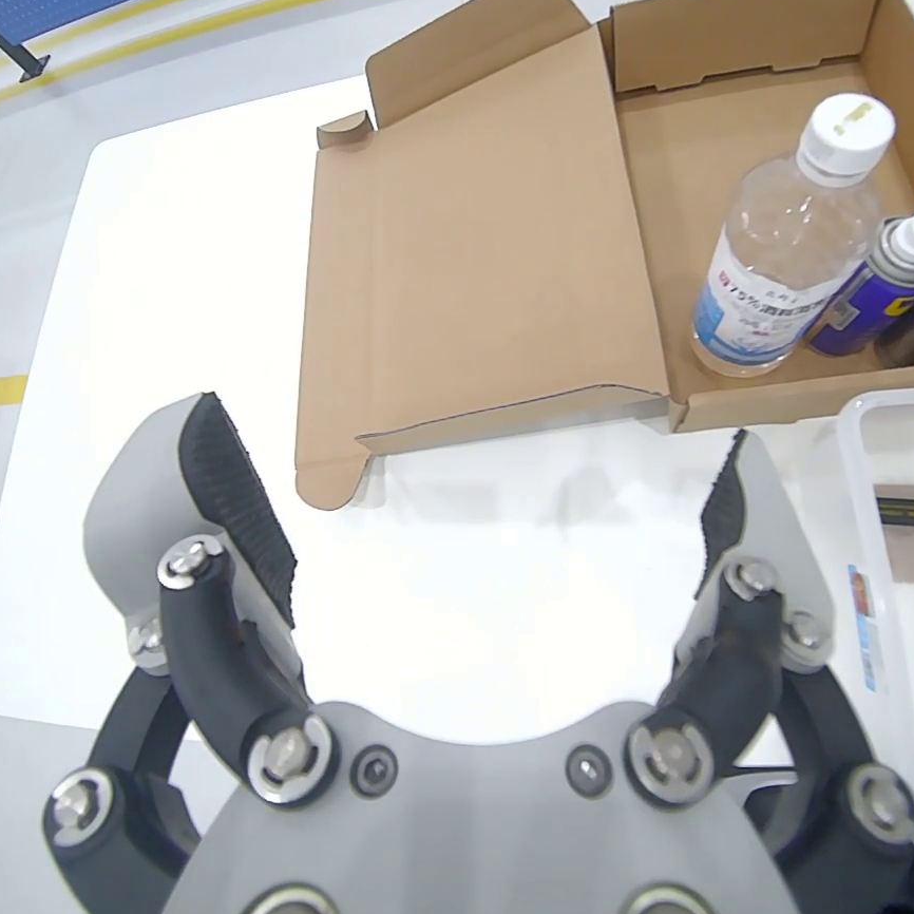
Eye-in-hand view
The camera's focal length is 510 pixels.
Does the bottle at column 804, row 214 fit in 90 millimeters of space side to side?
Yes.
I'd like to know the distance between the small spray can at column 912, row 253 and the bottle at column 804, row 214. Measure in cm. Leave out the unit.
8.2
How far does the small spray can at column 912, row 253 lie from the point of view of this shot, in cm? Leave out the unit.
24.2
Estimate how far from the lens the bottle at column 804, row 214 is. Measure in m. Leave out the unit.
0.211
